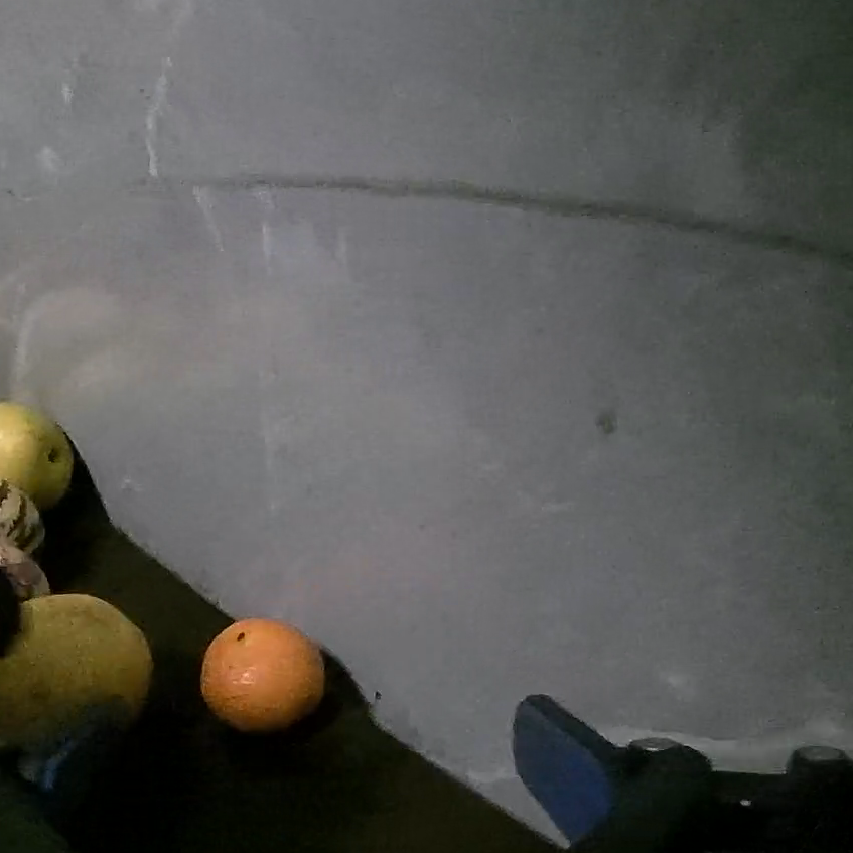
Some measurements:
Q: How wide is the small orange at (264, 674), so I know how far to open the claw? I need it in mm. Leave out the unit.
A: 34
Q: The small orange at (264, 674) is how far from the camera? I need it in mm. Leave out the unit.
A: 190
